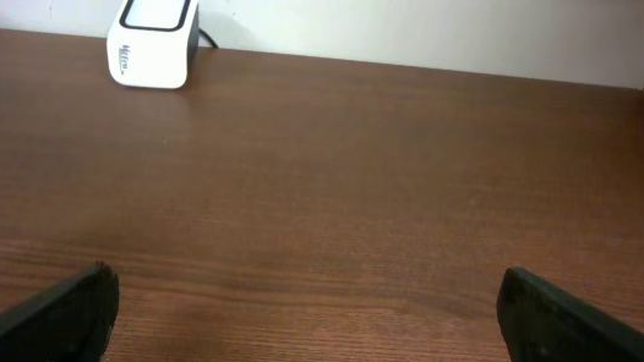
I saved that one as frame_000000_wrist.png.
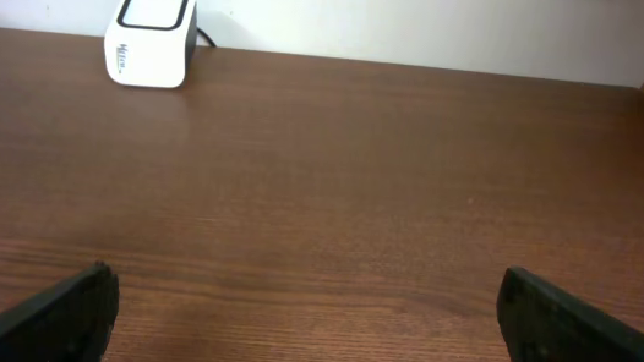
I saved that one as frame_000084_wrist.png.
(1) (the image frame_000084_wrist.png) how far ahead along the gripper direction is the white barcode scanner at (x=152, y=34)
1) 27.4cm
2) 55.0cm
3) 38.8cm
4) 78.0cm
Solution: 3) 38.8cm
